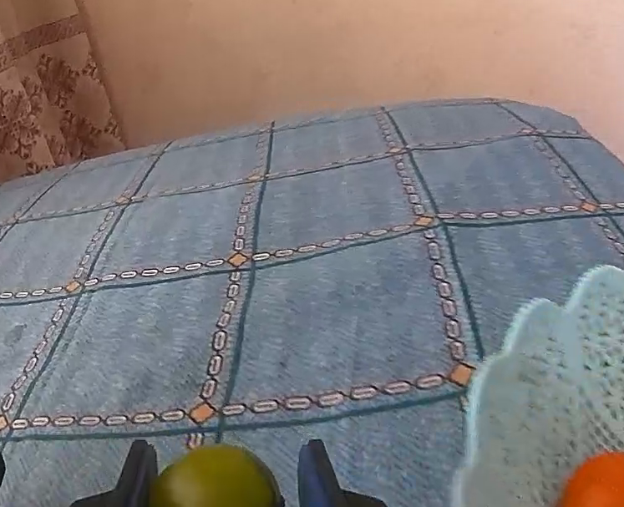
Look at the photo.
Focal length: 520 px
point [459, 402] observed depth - 21.6 cm.
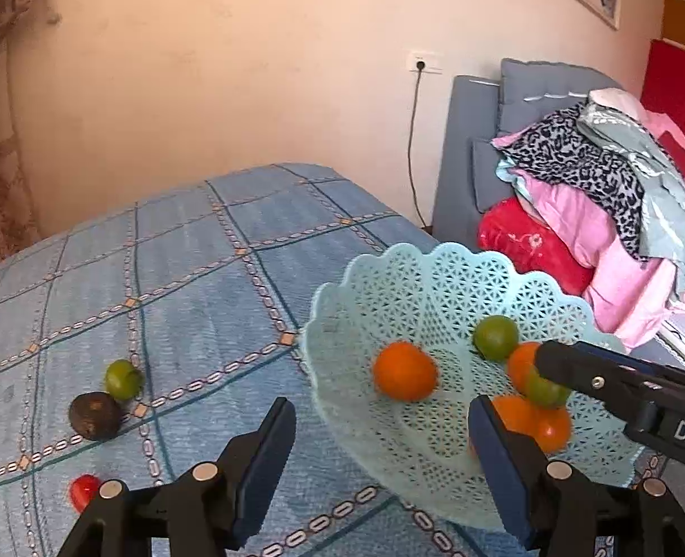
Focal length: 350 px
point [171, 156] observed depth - 102.0 cm.
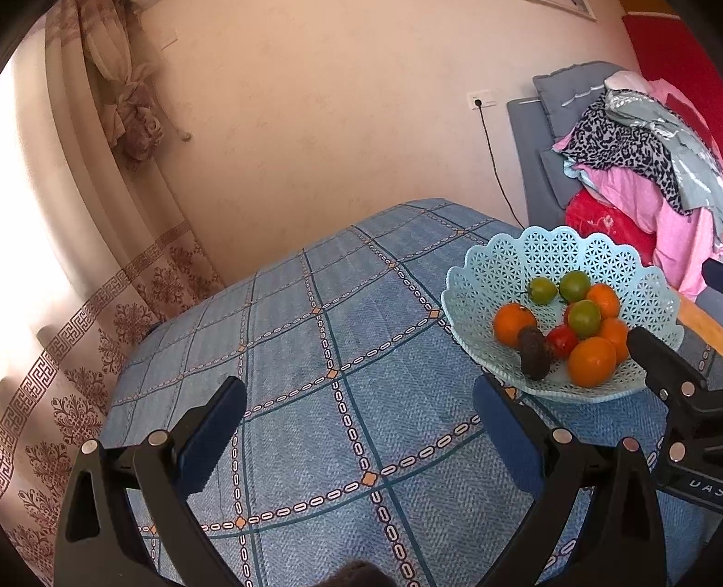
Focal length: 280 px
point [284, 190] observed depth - 114.6 cm.
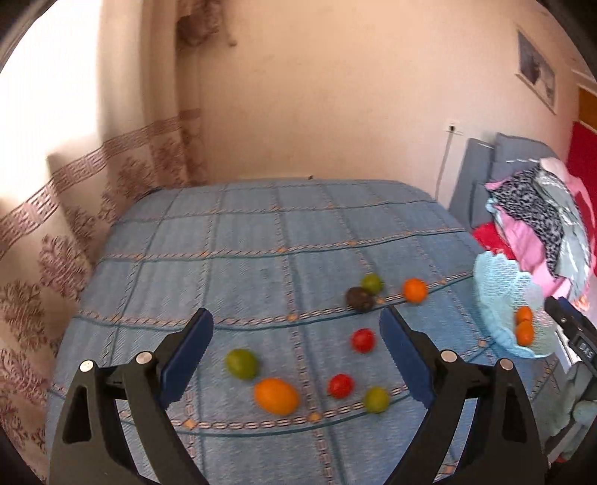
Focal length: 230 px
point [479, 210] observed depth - 119.7 cm.
